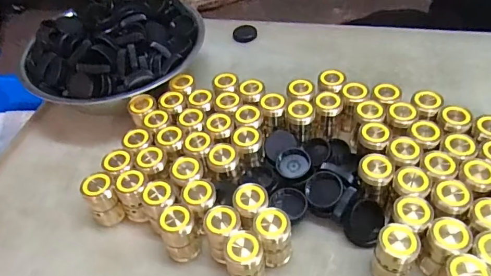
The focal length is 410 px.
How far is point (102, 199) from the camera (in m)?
0.48
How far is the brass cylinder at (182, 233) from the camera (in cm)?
45.7
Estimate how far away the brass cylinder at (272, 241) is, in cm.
44.4
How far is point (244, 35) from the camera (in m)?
0.75
